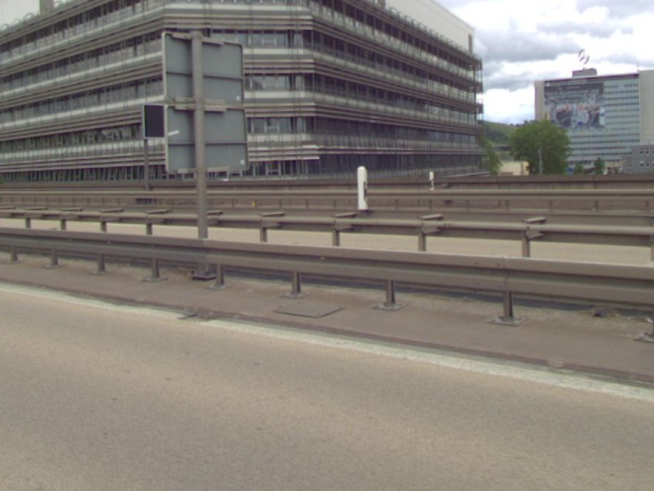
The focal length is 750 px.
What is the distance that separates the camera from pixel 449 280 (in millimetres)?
7139

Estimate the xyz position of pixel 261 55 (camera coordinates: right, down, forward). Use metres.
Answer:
(-6.56, -18.38, 73.22)

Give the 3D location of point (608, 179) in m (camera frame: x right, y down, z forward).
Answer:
(7.97, -1.84, 21.66)

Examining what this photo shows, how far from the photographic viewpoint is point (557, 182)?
22.7 meters

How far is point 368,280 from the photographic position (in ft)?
29.5

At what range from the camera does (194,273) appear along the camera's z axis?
34.8ft

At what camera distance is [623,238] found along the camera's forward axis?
26.3 ft

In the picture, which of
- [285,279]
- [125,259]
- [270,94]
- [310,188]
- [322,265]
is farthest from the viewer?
[270,94]

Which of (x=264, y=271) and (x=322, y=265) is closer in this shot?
(x=322, y=265)

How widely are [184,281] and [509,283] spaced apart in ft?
16.0

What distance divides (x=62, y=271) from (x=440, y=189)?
16.0 m

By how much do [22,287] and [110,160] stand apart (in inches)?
2752

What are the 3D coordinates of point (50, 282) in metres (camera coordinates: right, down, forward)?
(-4.00, 0.51, 10.81)

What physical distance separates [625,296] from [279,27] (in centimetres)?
7104

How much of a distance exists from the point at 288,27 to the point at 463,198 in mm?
53683

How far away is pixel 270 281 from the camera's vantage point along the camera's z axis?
32.1 feet

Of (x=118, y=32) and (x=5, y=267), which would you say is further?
(x=118, y=32)

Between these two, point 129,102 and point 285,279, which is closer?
point 285,279

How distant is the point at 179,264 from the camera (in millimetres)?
11193

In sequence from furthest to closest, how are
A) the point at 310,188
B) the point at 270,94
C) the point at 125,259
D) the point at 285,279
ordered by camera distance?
1. the point at 270,94
2. the point at 310,188
3. the point at 125,259
4. the point at 285,279

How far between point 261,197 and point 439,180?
24.0 ft

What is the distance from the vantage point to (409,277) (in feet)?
24.3

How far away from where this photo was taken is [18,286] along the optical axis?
11.0 meters
